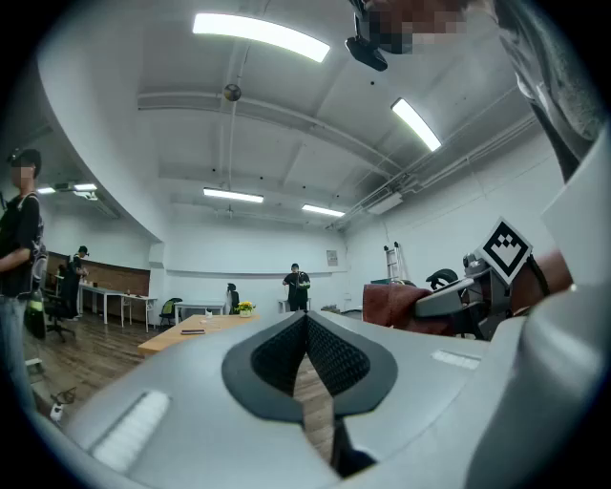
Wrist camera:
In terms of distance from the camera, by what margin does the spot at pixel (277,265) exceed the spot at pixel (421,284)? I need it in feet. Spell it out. four feet
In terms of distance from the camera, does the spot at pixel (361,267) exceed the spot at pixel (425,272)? yes
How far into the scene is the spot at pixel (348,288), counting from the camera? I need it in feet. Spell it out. sixteen feet
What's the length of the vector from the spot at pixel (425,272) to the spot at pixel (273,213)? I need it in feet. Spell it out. fourteen feet
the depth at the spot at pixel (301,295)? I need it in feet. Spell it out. eleven feet
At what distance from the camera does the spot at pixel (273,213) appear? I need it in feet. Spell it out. thirteen feet
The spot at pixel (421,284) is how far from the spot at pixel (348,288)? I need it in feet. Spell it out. eight feet
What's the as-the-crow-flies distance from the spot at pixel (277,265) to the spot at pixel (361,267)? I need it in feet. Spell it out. nine feet
